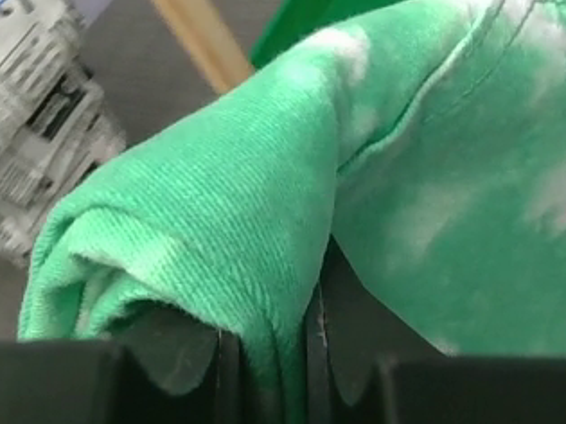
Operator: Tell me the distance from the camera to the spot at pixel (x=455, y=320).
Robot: 16 cm from the camera.
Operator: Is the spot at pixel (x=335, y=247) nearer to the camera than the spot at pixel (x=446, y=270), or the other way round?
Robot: It's the spot at pixel (x=335, y=247).
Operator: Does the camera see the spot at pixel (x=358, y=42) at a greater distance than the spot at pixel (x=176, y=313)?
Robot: yep
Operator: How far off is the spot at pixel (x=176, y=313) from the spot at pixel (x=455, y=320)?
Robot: Roughly 9 cm.
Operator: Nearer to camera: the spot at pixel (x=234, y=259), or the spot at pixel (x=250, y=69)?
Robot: The spot at pixel (x=234, y=259) is the nearer one.
